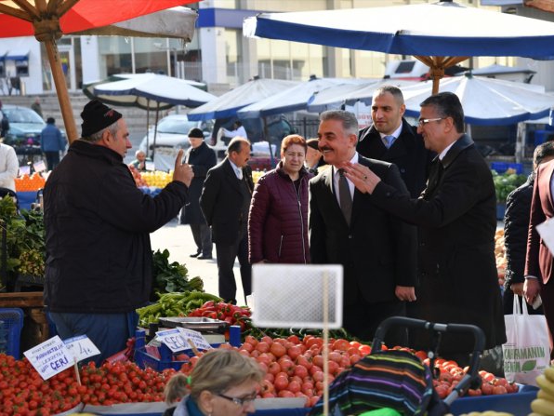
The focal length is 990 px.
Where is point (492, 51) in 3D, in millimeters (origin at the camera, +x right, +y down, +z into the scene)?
(1341, -973, 6185)

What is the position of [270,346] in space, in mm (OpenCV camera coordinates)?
(-37, 725, 5184)

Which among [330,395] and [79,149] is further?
[79,149]

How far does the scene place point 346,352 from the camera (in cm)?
499

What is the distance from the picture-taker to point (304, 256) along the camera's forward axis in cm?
761

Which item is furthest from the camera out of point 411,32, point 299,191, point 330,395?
point 299,191

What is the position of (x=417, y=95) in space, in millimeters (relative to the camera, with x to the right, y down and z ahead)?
(2299, -1836, 16186)

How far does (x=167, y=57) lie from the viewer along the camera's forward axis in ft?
143

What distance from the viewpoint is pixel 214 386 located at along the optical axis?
3345mm

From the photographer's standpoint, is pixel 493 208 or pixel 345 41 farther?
pixel 345 41

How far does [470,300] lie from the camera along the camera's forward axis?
16.9ft

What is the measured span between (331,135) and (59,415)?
2.00 m

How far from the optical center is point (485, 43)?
6.17 meters

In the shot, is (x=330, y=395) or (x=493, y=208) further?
(x=493, y=208)

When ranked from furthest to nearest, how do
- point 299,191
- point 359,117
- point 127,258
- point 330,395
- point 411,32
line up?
point 359,117
point 299,191
point 411,32
point 127,258
point 330,395

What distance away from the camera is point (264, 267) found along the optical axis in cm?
297

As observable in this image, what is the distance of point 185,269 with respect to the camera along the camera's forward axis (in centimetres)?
790

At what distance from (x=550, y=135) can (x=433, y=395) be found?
18.9 metres

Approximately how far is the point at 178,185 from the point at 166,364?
0.90 meters

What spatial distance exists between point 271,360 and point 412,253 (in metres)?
1.00

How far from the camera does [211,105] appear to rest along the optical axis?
22.0 m

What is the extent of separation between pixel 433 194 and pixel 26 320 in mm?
2863

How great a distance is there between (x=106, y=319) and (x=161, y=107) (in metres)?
21.4
